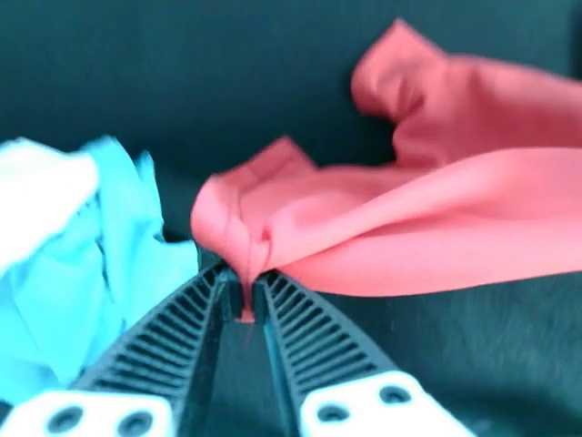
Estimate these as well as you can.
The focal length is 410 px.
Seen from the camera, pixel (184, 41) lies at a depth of 14.4 in.
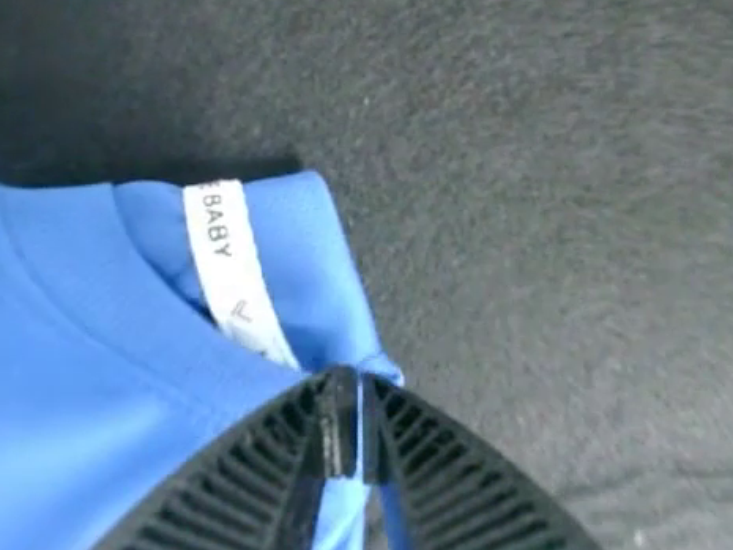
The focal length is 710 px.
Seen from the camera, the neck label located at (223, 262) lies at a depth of 6.2 in.
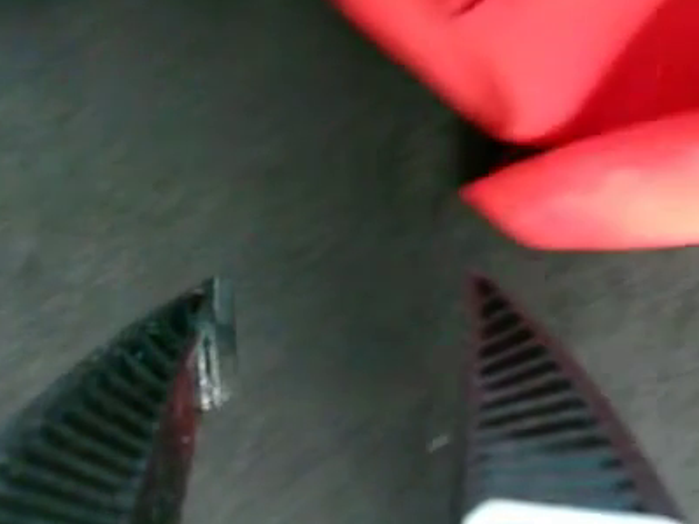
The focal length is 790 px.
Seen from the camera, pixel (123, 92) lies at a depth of 7.6 in.
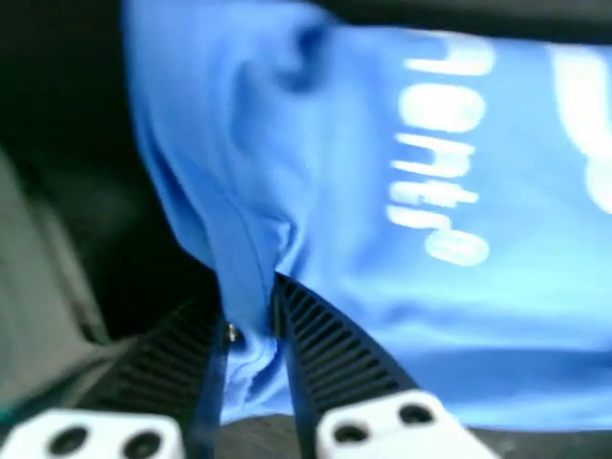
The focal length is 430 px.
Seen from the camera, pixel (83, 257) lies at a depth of 5.8 in.
